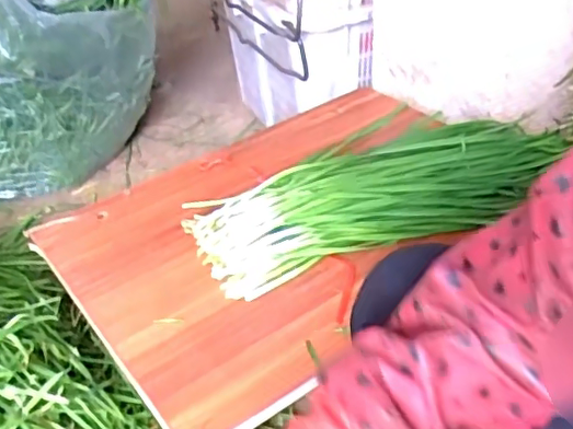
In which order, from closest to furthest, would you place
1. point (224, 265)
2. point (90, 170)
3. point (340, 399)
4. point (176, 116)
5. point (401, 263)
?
point (340, 399) → point (401, 263) → point (224, 265) → point (90, 170) → point (176, 116)

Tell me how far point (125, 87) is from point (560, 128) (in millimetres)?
812

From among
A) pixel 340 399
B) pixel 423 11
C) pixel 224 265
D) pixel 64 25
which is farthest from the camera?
pixel 64 25

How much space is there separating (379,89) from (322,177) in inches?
16.18

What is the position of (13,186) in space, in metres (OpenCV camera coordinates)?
(-0.542, -0.055, 1.262)

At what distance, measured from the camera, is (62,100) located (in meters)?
1.161

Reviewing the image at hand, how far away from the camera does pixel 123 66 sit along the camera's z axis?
126.2 cm

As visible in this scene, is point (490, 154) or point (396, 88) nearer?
point (490, 154)

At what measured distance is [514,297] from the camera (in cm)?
33.4

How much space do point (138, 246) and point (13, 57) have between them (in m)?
0.533

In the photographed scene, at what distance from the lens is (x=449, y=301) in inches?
13.43

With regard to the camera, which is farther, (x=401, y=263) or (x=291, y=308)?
(x=291, y=308)

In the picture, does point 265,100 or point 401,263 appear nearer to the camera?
point 401,263

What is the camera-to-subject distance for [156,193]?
31.40 inches

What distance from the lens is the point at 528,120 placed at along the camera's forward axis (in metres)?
0.858

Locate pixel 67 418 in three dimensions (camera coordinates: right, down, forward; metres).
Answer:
(-0.260, 0.243, 0.758)

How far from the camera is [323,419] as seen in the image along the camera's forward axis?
13.61 inches

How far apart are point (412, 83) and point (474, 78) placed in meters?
0.097

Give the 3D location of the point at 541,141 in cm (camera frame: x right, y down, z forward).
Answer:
(30.9, -8.8, 79.6)

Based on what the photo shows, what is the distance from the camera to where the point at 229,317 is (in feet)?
2.083

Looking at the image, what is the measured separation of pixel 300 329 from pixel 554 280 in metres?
0.342

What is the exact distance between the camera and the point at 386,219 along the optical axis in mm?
693

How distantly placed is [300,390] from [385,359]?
0.237 m
